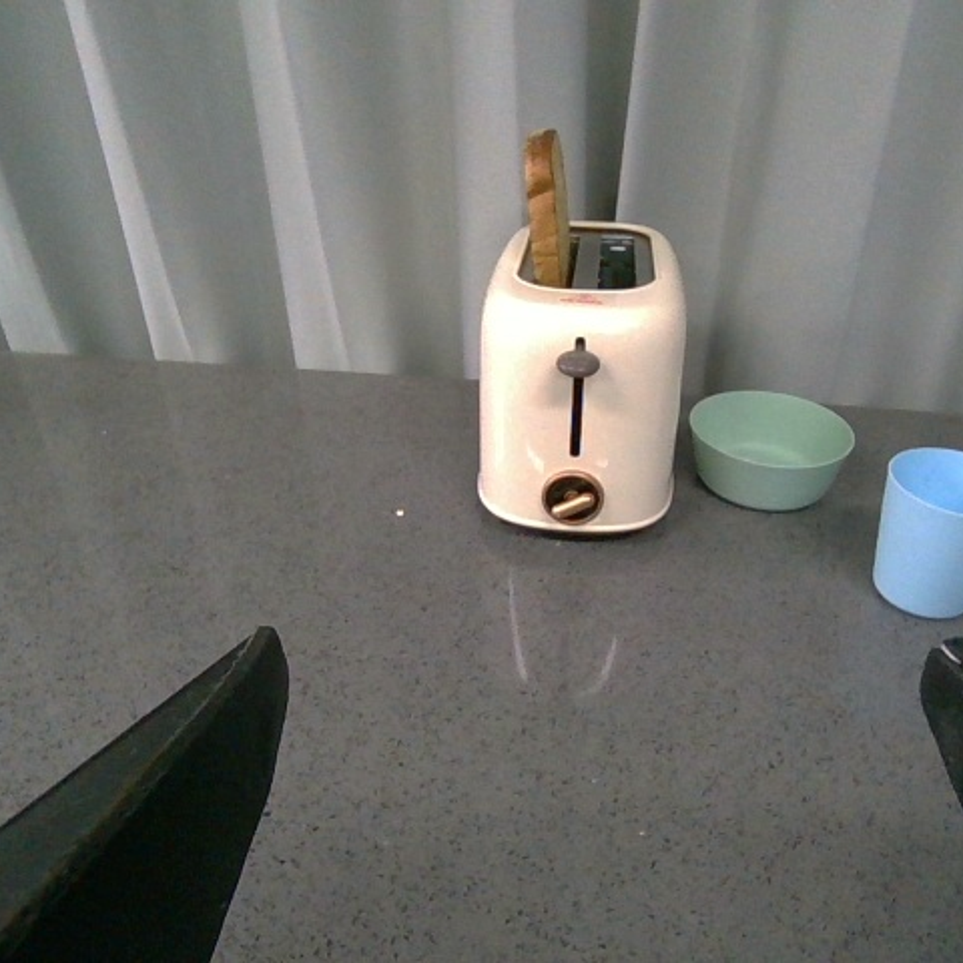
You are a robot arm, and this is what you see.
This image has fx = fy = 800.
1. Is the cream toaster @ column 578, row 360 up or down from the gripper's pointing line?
down
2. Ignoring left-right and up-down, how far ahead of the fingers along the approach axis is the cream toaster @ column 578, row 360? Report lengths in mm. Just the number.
347
